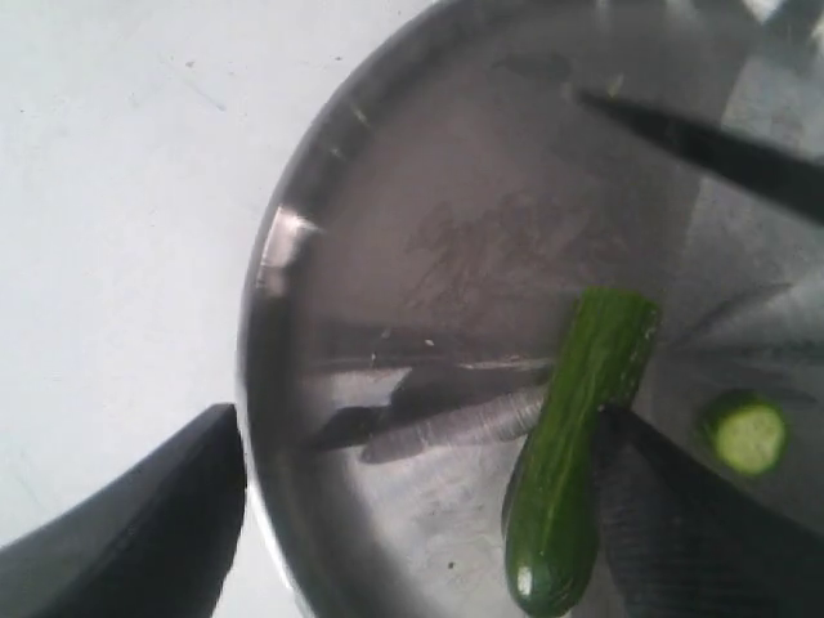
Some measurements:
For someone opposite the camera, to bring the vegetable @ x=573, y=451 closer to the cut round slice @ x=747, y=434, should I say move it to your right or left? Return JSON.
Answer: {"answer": "left"}
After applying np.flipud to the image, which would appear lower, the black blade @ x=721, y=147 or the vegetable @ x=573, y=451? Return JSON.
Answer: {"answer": "the black blade"}
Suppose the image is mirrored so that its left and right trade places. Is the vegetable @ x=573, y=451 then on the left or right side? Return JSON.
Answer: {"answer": "left"}
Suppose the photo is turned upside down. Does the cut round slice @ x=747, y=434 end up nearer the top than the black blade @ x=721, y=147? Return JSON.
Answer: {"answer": "yes"}
